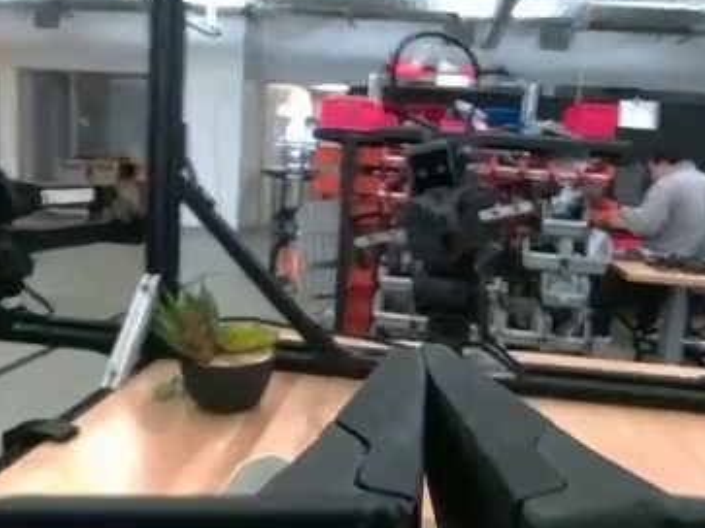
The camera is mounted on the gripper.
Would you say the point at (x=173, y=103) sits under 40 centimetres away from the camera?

no

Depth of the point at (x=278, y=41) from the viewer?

About 492.8 centimetres from the camera.

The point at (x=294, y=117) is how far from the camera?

I'd estimate 498.3 centimetres.

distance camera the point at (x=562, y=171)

Maybe 220.3 centimetres.

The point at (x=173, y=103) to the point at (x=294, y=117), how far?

Roughly 435.1 centimetres.

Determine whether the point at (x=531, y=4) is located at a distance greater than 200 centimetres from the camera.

yes

